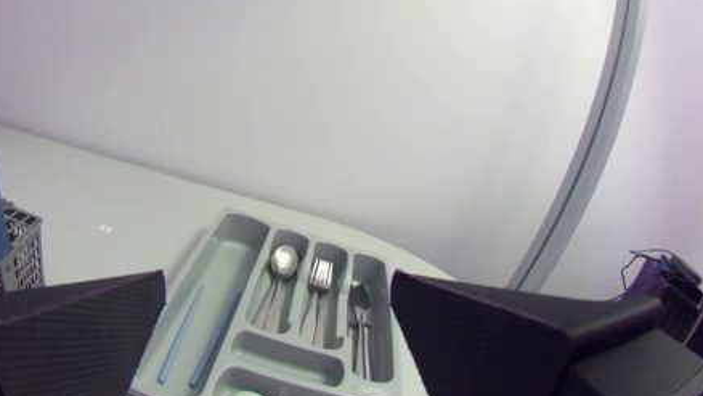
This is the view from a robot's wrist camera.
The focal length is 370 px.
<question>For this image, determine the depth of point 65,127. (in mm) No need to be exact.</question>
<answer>About 646 mm</answer>
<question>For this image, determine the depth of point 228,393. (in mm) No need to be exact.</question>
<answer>About 322 mm</answer>
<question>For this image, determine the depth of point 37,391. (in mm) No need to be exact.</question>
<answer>About 37 mm</answer>
